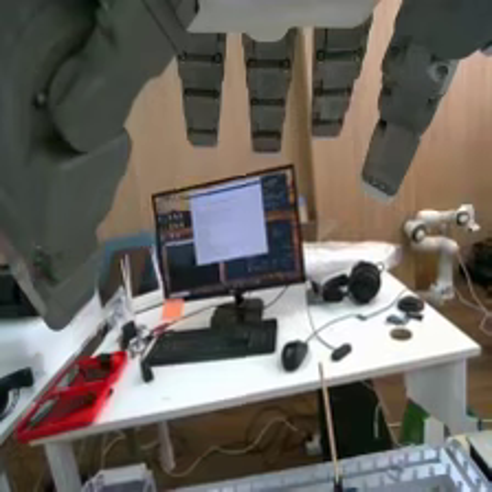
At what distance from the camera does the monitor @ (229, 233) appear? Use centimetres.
110.2cm
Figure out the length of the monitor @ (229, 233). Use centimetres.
52.2cm
